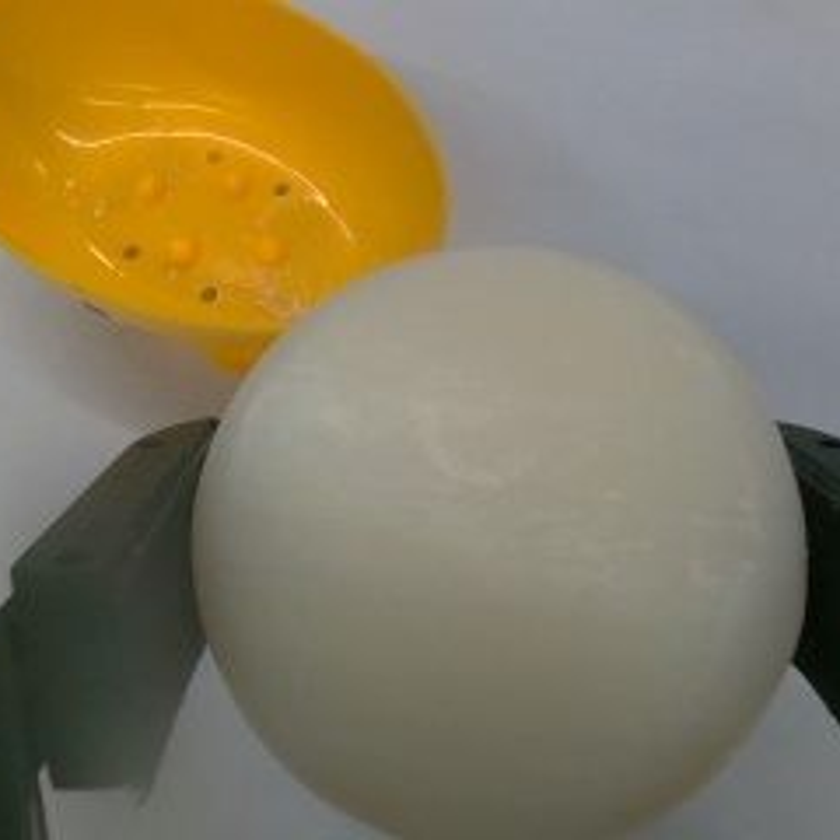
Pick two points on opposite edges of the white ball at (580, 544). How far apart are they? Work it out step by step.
Real size ≈ 6.3 cm
Endpoints: (197, 544), (803, 544)
Size in the image = 803 - 197 = 606 px
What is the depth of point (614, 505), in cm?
7.2
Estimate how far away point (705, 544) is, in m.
0.072
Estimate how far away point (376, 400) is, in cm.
7.6
